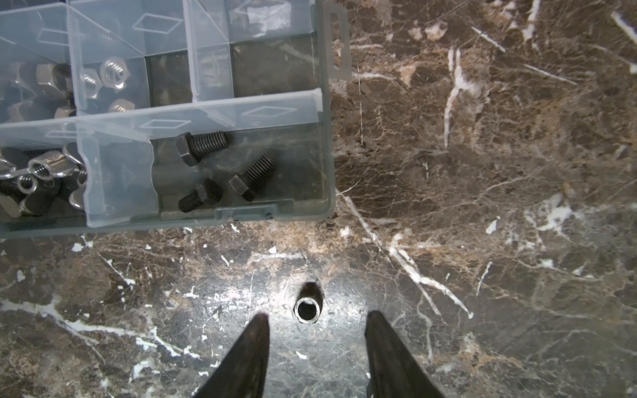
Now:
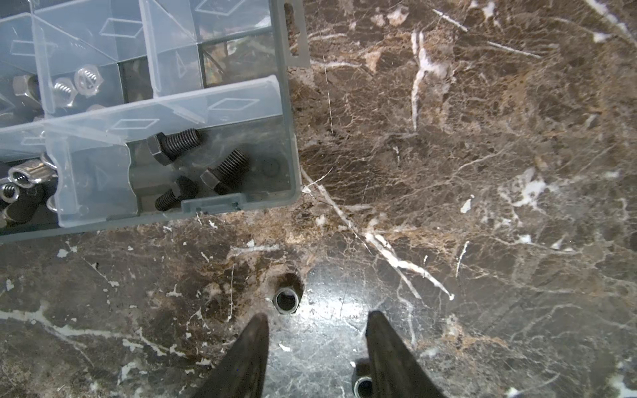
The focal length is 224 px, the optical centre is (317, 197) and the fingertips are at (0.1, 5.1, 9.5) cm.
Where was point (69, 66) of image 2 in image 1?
[95, 57]
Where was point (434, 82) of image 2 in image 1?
[468, 100]
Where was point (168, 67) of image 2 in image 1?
[205, 69]
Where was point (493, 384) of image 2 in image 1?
out of view
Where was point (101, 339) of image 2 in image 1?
[114, 336]
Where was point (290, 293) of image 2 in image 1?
[311, 303]
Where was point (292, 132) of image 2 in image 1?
[330, 146]
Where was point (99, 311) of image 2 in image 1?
[113, 308]
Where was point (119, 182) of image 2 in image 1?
[141, 180]
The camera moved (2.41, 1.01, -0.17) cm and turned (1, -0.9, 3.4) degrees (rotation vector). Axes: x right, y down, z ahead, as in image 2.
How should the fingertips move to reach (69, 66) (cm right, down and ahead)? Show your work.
Match in image 1: (95, 57)
Lens distortion: small
With the camera's turn undone = (95, 57) rotated by (-1, 0.9, -3.4) degrees = (96, 77)
Shift in x = 96 - 69 = 27 px
Pixels from centre = 96 - 317 = -221 px
Depth = (focal length * move right - pixels from centre * move ahead) / shift = (224 * 2.41 - (-221) * (-0.17)) / 27 = (539.84 - 37.57) / 27 = 502.27 / 27 = 18.6 cm
Right of the camera ~ -20.7 cm
Down from the camera ~ -10.2 cm
From the fingertips = (right, down, depth) - fingertips = (-20.7, -10.2, 18.6) - (0.1, 5.1, 9.5) = (-20.8, -15.3, 9.1) cm
Is that point where the fingertips would close? no
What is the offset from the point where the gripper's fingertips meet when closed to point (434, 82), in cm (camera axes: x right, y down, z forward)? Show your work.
Match in image 1: (468, 100)
Lens distortion: small
With the camera's turn undone = (468, 100) rotated by (-1, 0.9, -3.4) degrees = (466, 95)
Shift in x = 466 - 434 = 32 px
Pixels from centre = 466 - 317 = 149 px
Depth = (focal length * move right - pixels from centre * move ahead) / shift = (224 * 2.41 - 149 * (-0.17)) / 32 = (539.84 - (-25.33)) / 32 = 565.17 / 32 = 17.7 cm
Right of the camera ~ 9.2 cm
Down from the camera ~ -8.5 cm
From the fingertips = (right, down, depth) - fingertips = (9.2, -8.5, 17.7) - (0.1, 5.1, 9.5) = (9.1, -13.6, 8.2) cm
Is that point where the fingertips would close? no
